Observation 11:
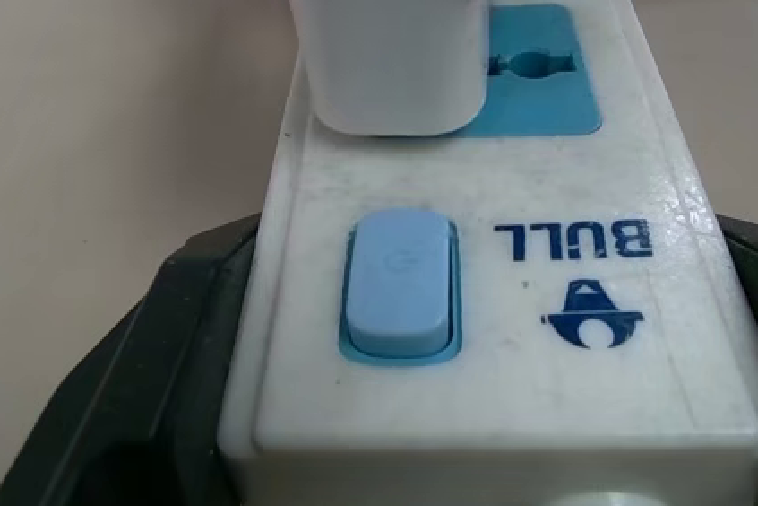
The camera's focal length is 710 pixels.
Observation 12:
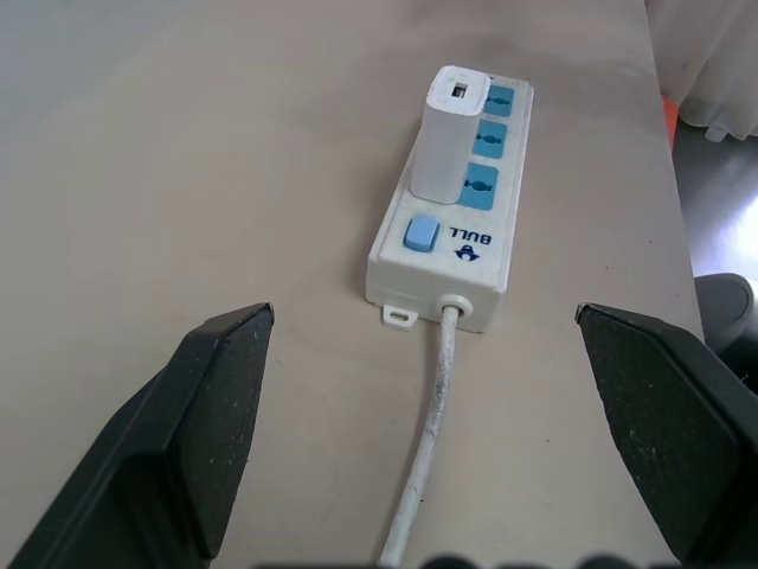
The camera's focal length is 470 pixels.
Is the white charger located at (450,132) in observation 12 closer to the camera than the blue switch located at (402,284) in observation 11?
no
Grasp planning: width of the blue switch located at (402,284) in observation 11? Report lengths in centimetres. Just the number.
1.2
